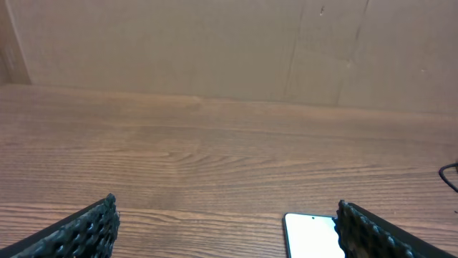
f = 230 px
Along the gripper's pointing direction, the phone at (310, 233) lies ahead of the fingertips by 12.5 cm.
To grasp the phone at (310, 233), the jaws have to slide right.
